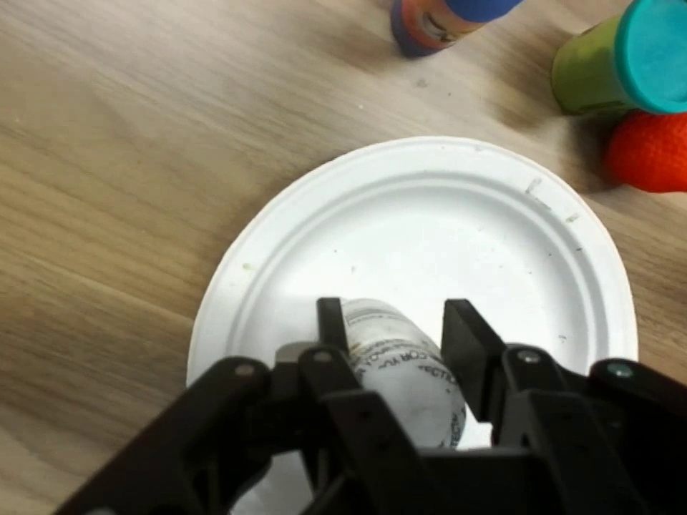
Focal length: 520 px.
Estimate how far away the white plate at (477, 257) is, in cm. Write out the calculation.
True size ≈ 18.6 cm
Opposite edges: (219, 263), (617, 251)
Apparent size = sqrt((617 - 219)^2 + (263 - 251)^2) = 398 px
Depth = focal length * true size / apparent size = 520 * 18.6 / 398 = 24.3 cm
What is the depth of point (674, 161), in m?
0.228
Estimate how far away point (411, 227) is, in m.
0.251
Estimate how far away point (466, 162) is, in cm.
22.9
